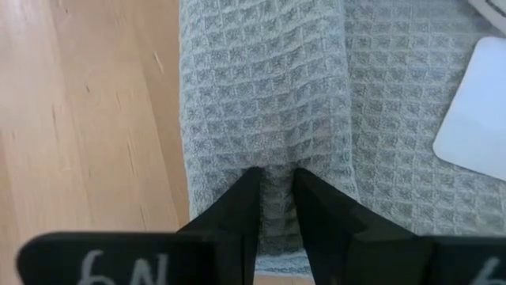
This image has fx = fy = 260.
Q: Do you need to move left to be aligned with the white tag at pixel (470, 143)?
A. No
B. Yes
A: A
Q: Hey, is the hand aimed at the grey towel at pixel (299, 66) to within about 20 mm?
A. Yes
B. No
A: B
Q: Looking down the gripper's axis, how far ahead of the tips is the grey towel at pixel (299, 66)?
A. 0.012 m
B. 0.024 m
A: A
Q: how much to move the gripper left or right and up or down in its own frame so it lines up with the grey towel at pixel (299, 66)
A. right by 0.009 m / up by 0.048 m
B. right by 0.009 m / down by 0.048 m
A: A
